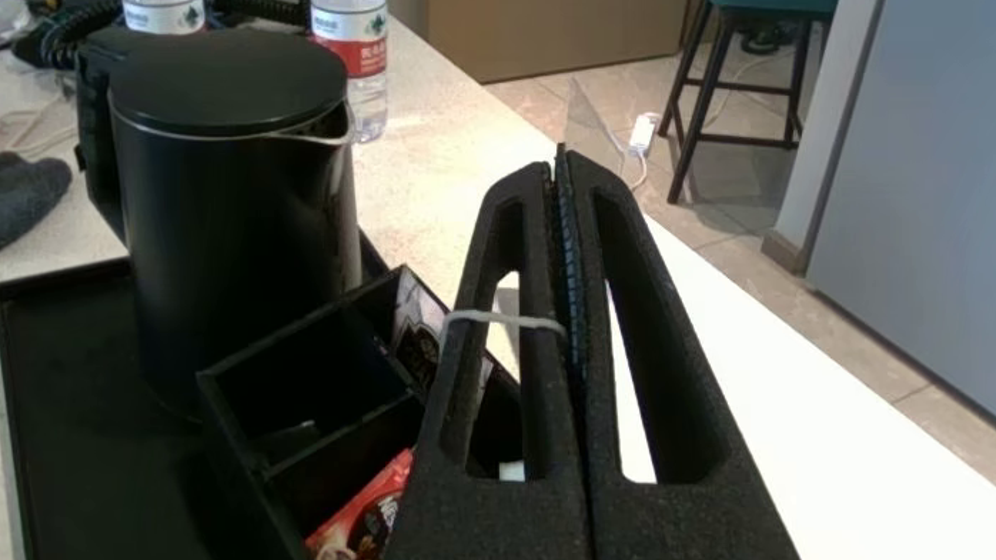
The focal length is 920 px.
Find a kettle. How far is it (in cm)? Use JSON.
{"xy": [213, 109], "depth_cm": 43.0}
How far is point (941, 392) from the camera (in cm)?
163.0
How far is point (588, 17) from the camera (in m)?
2.985
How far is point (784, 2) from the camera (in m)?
2.055
